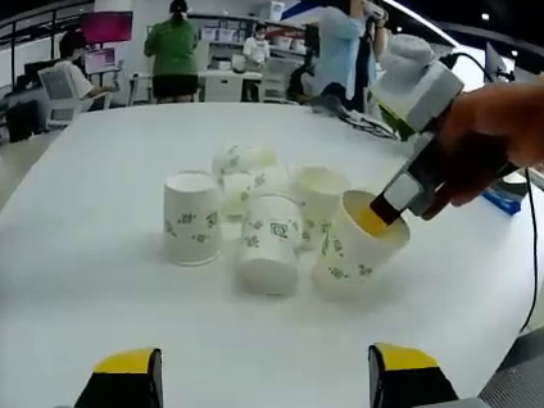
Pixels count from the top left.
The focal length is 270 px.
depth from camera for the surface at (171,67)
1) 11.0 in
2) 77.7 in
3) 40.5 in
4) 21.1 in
2) 77.7 in
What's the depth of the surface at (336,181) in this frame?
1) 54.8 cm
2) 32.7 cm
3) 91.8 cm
2) 32.7 cm
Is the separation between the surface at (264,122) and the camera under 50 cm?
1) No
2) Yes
1) No
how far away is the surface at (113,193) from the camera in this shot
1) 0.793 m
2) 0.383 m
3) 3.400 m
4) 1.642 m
2) 0.383 m
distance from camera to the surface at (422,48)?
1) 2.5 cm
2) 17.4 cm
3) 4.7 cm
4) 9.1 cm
2) 17.4 cm
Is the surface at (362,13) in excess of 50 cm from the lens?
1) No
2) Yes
2) Yes
